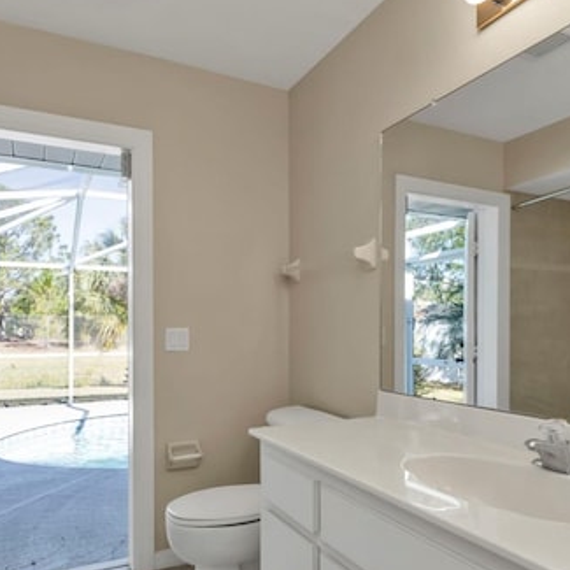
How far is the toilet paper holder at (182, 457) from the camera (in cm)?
233.8
